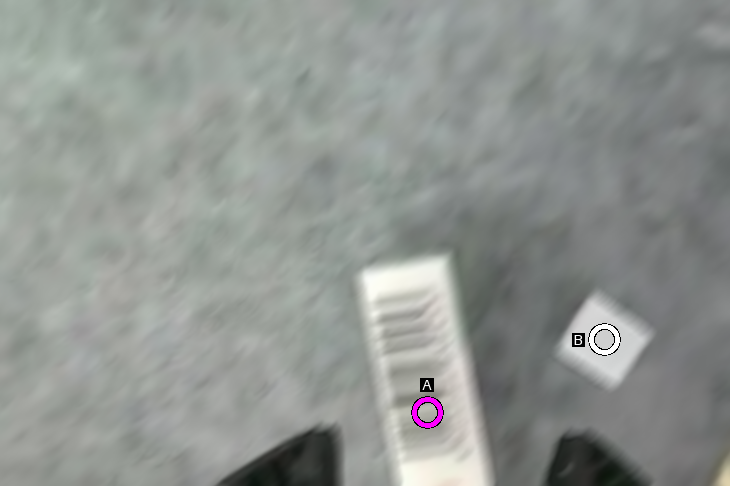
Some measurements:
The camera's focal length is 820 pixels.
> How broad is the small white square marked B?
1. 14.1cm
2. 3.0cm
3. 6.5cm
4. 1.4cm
4
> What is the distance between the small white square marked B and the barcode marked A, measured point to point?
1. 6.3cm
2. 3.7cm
2
